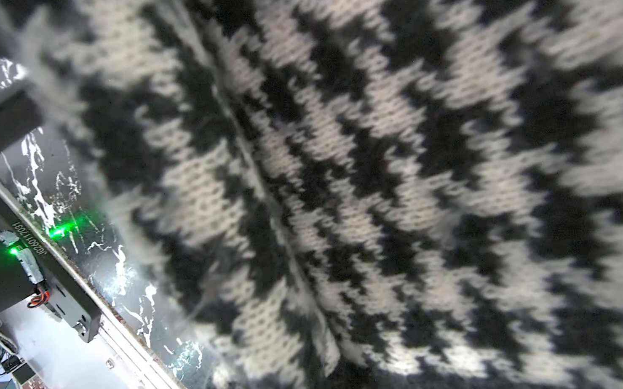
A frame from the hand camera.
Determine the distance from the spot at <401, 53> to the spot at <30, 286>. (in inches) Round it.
My estimate is 15 inches.
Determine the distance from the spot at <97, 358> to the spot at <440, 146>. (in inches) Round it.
My estimate is 17 inches.
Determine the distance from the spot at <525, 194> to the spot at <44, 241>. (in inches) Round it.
My estimate is 14 inches.
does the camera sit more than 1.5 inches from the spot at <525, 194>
yes
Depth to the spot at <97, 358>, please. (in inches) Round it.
Maybe 12 inches.
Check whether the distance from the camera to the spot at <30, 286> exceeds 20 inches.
no
